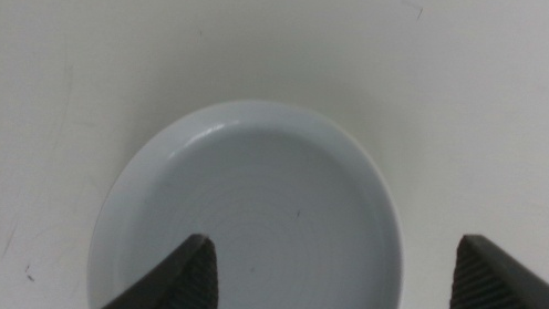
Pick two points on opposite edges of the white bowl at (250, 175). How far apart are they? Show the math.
Actual span ≈ 15.7 cm
Edge pixels: (99, 218), (394, 218)
Apparent span = 394 - 99 = 295 px
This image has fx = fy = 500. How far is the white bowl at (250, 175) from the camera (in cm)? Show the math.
Depth = focal length * actual span / apparent span = 500 * 15.7 / 295 = 26.6 cm
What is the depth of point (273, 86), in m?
0.315
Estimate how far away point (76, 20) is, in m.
0.346
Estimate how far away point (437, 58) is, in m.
0.288
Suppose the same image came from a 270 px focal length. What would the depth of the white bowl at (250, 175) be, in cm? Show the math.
Depth = focal length * actual span / apparent span = 270 * 15.7 / 295 = 14.4 cm
